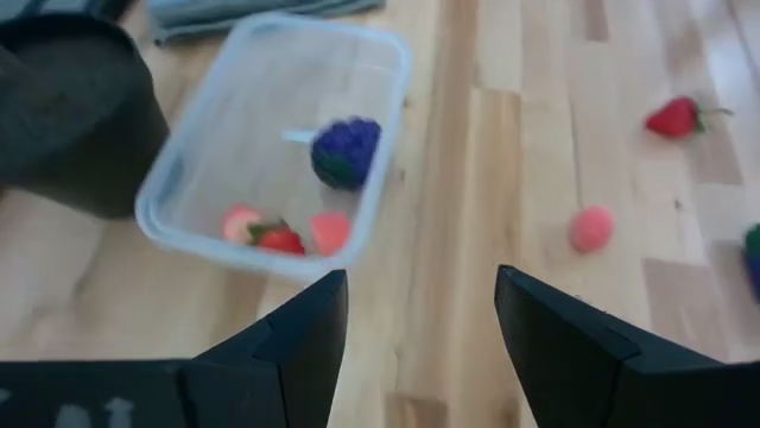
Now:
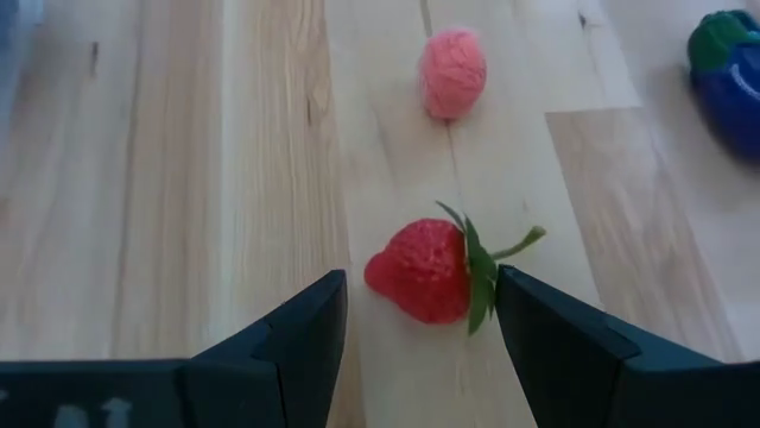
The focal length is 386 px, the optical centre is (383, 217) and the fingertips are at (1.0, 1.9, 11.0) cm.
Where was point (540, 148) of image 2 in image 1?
[636, 277]
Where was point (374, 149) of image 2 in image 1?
[540, 258]
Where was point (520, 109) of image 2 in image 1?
[627, 252]
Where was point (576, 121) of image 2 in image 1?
[662, 267]
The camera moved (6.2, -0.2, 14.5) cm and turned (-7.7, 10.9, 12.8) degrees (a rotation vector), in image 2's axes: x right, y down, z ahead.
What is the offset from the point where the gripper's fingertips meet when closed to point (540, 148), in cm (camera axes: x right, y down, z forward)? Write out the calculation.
Match in image 1: (636, 277)
Lens distortion: small
Without the rotation = (636, 277) rotated by (7.7, -10.9, -12.8) degrees = (542, 178)
Disparity in y = 178 − 148 = 30 px
Pixels from centre = 178 − 217 = -39 px
Depth = (focal length × move down − pixels from centre × move ahead) / disparity = (386 × (-0.2) − (-39) × 14.5) / 30 = (-77.2 − (-565.5)) / 30 = 488.3 / 30 = 16.3 cm
Right of the camera = (x − centre x) × depth / focal length = (540 − 383) × 16.3 / 386 = 6.6 cm
Down from the camera = (y − centre y) × depth / focal length = (148 − 217) × 16.3 / 386 = -2.9 cm
Offset = (right, down, depth) − fingertips = (6.6, -2.9, 16.3) − (1.0, 1.9, 11.0) = (5.6, -4.8, 5.3) cm
Between the fingers? no
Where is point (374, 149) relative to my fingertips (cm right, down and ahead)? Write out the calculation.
Match in image 1: (540, 258)
Lens distortion: small
Without the rotation = (540, 258) rotated by (7.7, -10.9, -12.8) degrees = (459, 180)
Disparity in x = 459 − 374 = 85 px
Pixels from centre = 459 − 383 = 76 px
Depth = (focal length × move right − pixels from centre × move ahead) / disparity = (386 × 6.2 − 76 × 14.5) / 85 = (2393.2 − 1102) / 85 = 1291.2 / 85 = 15.2 cm
Right of the camera = (x − centre x) × depth / focal length = (374 − 383) × 15.2 / 386 = -0.4 cm
Down from the camera = (y − centre y) × depth / focal length = (149 − 217) × 15.2 / 386 = -2.7 cm
Offset = (right, down, depth) − fingertips = (-0.4, -2.7, 15.2) − (1.0, 1.9, 11.0) = (-1.4, -4.6, 4.2) cm
Between the fingers? no
